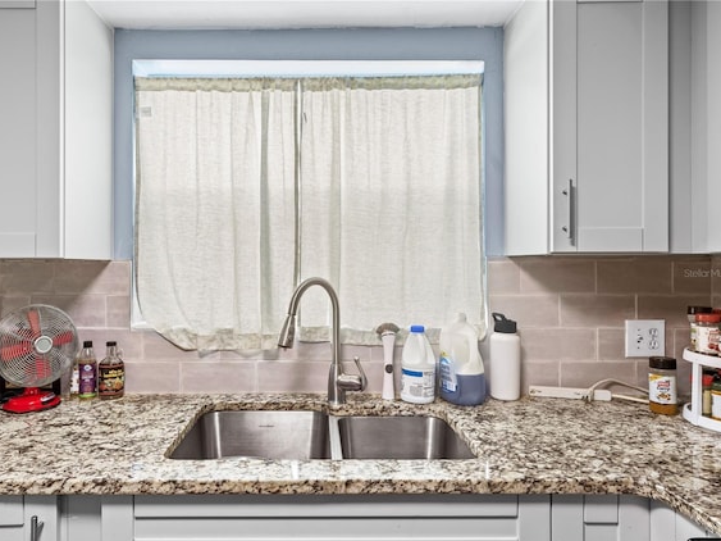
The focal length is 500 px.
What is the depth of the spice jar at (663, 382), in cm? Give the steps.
Opposite edges: (661, 356), (664, 414)
Physical span ≈ 17.8 cm
Apparent span = √((664 - 661)² + (414 - 356)²) = 58 px
Distance = focal length × physical span / apparent span = 500 × 17.8 / 58 = 153.4 cm
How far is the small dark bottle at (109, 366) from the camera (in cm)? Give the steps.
Opposite edges: (111, 340), (111, 398)
Physical span ≈ 19.5 cm
Apparent span = 398 - 340 = 58 px
Distance = focal length × physical span / apparent span = 500 × 19.5 / 58 = 168.1 cm
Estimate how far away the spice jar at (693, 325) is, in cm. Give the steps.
Opposite edges: (709, 306), (692, 348)
Physical span ≈ 13.4 cm
Apparent span = √((709 - 692)² + (348 - 306)²) = 45 px
Distance = focal length × physical span / apparent span = 500 × 13.4 / 45 = 148.9 cm
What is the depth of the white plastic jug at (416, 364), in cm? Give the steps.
Opposite edges: (420, 324), (417, 404)
Physical span ≈ 25.7 cm
Apparent span = √((420 - 417)² + (404 - 324)²) = 80 px
Distance = focal length × physical span / apparent span = 500 × 25.7 / 80 = 160.6 cm
